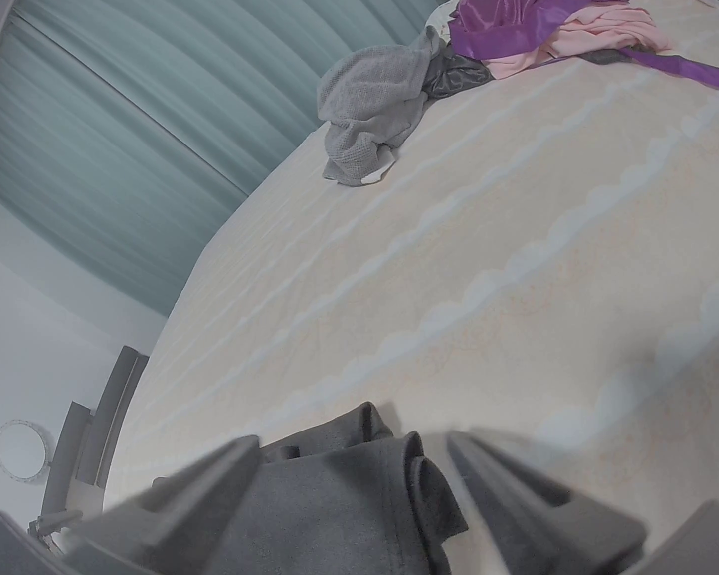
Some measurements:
Identify the one closer to the camera: the spot at pixel (158, 165) or the spot at pixel (489, 426).
The spot at pixel (489, 426).
Identify the one closer to the camera: the spot at pixel (126, 322) or the spot at pixel (449, 354).
The spot at pixel (449, 354).
Identify the one closer to the camera: the spot at pixel (236, 112) or the spot at pixel (270, 359).
The spot at pixel (270, 359).
Could you estimate how far the spot at pixel (406, 359) is from the camera? Measure in centimeters.
~13.2 cm.
Find the distance between the spot at pixel (270, 359) and the spot at pixel (126, 322). Measure in centimeters.
~257.2 cm.
